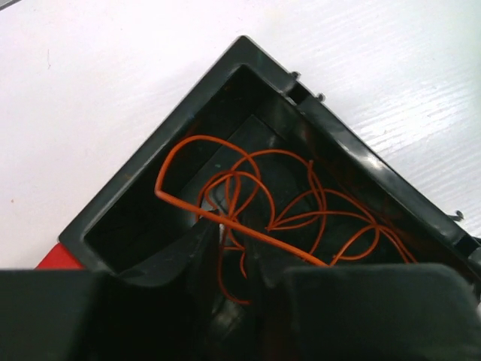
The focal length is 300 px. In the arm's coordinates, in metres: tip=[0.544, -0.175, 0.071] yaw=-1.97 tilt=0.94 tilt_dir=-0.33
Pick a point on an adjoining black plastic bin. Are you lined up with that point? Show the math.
Adjoining black plastic bin: at (254, 86)
Going straight down, the gripper lands at: (238, 213)
Gap right in the picture ≈ 0.014 m
Gap up in the picture ≈ 0.060 m
Picture right, in the arm's axes = (cos(yaw), sin(yaw)) = (cos(-1.97), sin(-1.97)) = (-0.389, -0.921)
Picture up, in the arm's axes = (-sin(yaw), cos(yaw)) = (0.921, -0.389)
Move = gap right × picture right + gap up × picture up = 0.014 × (-0.389, -0.921) + 0.060 × (0.921, -0.389) = (0.050, -0.036) m
New position = tip + move = (0.544, -0.175) + (0.050, -0.036) = (0.594, -0.211) m
Length of the move = √(0.050² + (-0.036)²) = 0.062 m
Lined up (within 0.02 m)? 0.062 ≥ 0.02, so no
